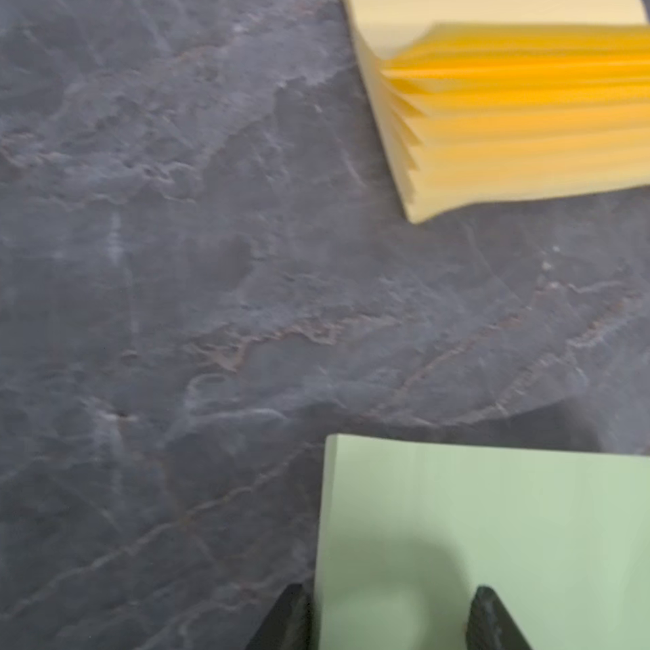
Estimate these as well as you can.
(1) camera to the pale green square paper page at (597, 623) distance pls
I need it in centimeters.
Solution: 9.5
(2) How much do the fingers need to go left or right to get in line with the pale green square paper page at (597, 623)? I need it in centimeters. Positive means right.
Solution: 4.5
